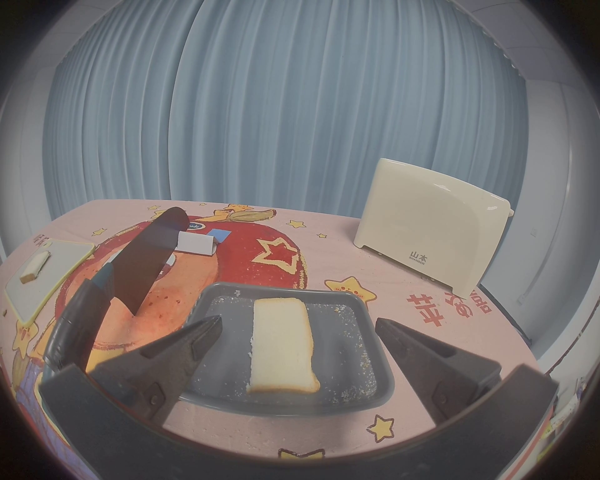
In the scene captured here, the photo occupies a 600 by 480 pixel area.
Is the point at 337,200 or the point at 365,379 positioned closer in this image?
the point at 365,379

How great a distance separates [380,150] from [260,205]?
75.5 centimetres

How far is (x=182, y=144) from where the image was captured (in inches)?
27.91

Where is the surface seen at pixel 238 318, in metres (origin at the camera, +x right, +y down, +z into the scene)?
(-0.052, 0.068, 0.127)

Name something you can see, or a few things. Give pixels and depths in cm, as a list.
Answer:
- dark grey plate [357,351]: 11.4 cm

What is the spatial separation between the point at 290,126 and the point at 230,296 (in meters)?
0.86

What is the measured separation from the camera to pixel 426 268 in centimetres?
20.8

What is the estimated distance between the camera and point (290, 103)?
665mm

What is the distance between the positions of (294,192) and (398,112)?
0.77 meters

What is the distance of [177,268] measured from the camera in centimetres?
17.0

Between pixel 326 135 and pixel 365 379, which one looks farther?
pixel 326 135

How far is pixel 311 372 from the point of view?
8.8cm

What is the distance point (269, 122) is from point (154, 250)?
2.757 feet

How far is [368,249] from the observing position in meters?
0.28

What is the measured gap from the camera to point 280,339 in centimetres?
10.7

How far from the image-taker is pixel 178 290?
0.468ft

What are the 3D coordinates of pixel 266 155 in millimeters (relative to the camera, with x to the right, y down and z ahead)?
(-174, -449, 789)

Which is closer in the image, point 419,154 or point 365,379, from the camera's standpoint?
point 365,379
